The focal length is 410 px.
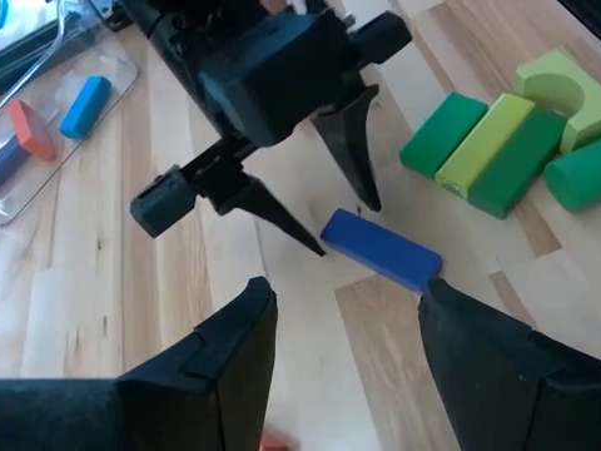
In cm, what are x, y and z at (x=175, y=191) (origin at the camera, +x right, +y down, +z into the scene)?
(-6.2, -1.7, 20.3)

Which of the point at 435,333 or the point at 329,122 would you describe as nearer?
the point at 435,333

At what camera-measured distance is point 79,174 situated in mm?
418

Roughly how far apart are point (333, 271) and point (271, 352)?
0.584 feet

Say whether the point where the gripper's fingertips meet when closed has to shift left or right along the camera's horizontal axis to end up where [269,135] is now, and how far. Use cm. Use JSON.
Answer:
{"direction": "left", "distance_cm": 2.5}

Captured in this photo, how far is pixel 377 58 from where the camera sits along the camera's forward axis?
0.218 m

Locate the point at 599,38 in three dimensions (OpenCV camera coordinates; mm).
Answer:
(208, -130, 276)

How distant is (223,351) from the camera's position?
0.067 m

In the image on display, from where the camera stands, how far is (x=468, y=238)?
0.246 metres

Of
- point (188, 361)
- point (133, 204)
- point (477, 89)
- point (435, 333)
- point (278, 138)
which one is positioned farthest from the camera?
point (477, 89)

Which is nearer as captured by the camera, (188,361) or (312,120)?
(188,361)

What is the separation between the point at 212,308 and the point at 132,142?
217 mm

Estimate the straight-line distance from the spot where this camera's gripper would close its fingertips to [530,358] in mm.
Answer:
52

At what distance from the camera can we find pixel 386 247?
9.77 inches

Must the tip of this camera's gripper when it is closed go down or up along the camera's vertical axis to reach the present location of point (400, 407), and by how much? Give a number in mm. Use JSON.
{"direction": "down", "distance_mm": 79}

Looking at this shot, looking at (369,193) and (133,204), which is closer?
(133,204)

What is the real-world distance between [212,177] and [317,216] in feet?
0.330

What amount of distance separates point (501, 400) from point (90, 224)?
0.385 metres

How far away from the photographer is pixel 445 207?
10.26 inches

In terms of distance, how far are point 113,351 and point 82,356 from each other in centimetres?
3.0

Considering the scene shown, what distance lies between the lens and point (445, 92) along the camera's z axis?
0.302 metres

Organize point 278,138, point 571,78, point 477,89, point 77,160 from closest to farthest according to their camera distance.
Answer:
point 278,138
point 571,78
point 477,89
point 77,160

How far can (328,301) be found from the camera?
0.260m

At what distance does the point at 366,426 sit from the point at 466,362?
164 mm

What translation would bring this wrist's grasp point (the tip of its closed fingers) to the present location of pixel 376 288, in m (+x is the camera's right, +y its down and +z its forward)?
(0.035, 0.019, 0.144)

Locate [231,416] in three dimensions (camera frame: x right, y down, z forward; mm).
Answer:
(-11, 31, 65)

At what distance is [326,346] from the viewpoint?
0.811 ft
